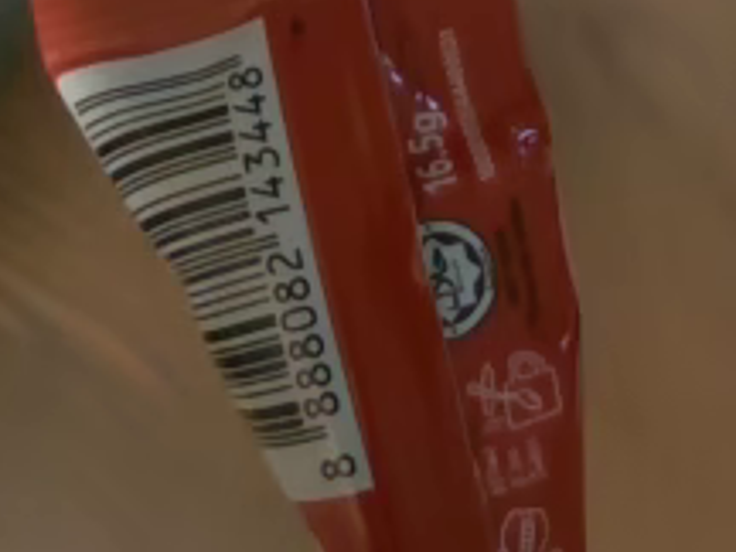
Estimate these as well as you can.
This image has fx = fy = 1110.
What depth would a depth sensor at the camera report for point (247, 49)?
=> 3.0 inches
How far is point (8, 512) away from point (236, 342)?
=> 14.7 inches
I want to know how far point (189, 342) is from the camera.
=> 17.8 inches
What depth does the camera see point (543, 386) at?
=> 3.3 inches
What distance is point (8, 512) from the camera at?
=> 16.6 inches
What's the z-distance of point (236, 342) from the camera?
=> 3.1 inches
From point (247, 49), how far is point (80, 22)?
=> 0.5 inches
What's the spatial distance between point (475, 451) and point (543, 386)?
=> 0.3 inches
